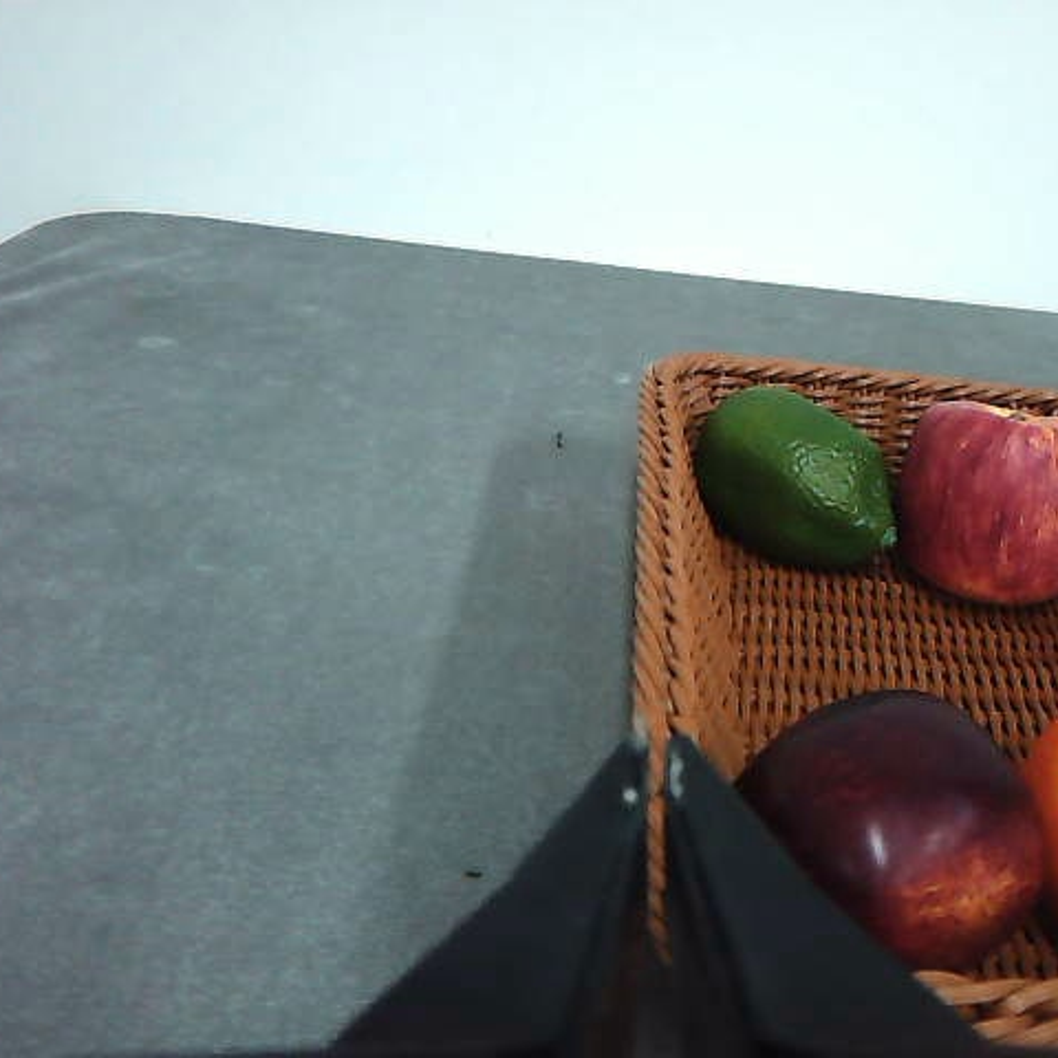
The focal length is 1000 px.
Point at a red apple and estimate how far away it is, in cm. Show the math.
Location: (1001, 490)
Endpoints: (985, 601), (1015, 414)
Size in pixels = sqrt((1015 - 985)^2 + (601 - 414)^2) = 189 px
True size: about 6.5 cm
Distance = focal length * true size / size in pixels = 1000 * 6.5 / 189 = 34.4 cm
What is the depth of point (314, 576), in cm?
35.9
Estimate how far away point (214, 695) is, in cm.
30.2
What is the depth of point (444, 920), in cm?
24.6
